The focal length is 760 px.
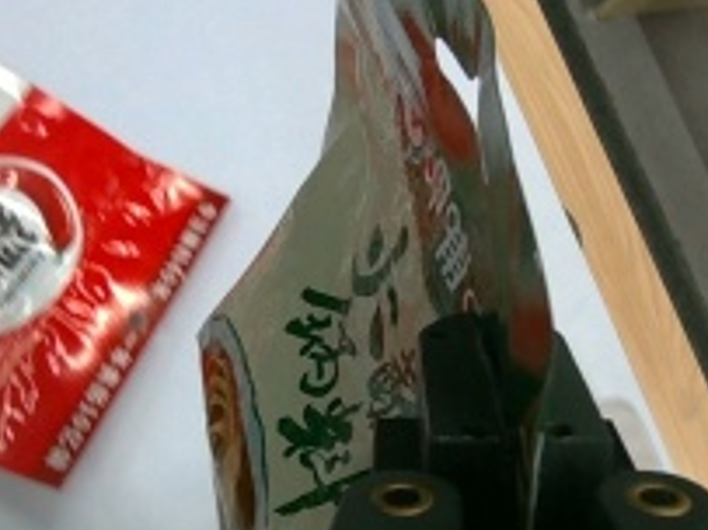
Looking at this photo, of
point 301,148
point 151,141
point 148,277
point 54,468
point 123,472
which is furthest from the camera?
point 301,148

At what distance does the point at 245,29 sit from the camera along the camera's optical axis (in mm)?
426

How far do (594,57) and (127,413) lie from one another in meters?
1.46

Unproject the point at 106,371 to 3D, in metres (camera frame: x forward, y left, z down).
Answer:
(0.315, 0.100, 0.044)

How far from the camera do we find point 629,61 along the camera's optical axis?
5.315 ft

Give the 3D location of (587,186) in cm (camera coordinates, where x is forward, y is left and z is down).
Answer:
(53.9, -16.9, -5.6)

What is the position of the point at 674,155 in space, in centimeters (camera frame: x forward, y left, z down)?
(158.4, -68.6, -23.4)

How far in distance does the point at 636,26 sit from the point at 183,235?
5.181 ft

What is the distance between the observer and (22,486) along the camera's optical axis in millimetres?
300

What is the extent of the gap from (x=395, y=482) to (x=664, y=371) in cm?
49.4

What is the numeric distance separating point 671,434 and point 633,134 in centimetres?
117.3

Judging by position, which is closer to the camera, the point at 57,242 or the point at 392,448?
the point at 392,448

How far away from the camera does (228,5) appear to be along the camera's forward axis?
1.398ft

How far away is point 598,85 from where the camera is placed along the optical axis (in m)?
1.55

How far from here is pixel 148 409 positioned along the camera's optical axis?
0.33 m

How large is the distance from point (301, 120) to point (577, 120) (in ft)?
0.78

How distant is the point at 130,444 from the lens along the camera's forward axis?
324mm

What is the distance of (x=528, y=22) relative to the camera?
569mm

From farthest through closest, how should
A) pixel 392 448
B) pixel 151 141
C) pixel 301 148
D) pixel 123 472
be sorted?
pixel 301 148 > pixel 151 141 > pixel 123 472 > pixel 392 448

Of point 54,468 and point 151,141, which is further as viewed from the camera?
point 151,141

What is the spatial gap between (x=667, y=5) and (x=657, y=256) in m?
0.64

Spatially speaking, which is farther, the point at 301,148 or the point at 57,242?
the point at 301,148

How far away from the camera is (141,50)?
0.39 meters
